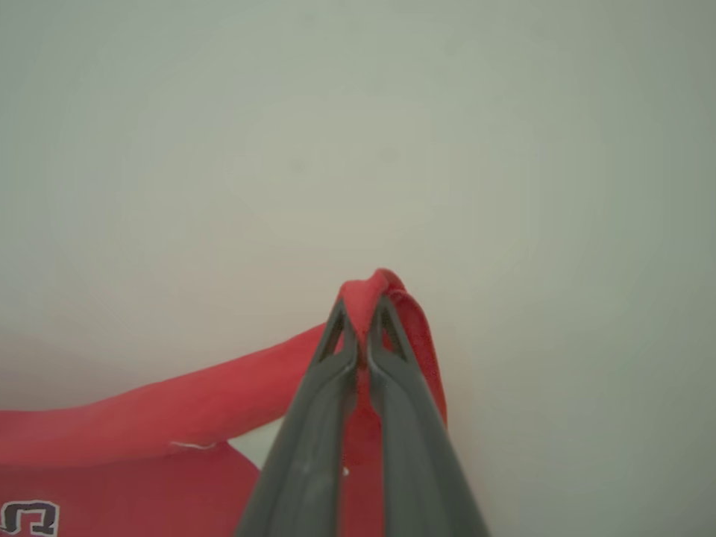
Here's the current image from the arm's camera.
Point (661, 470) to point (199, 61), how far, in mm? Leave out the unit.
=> 394
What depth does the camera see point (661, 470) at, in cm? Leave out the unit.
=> 23.0
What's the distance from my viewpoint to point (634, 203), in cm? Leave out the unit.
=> 19.6
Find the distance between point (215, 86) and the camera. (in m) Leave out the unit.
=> 0.211
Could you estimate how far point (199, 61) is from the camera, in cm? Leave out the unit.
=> 20.9
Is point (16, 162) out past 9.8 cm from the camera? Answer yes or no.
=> Yes
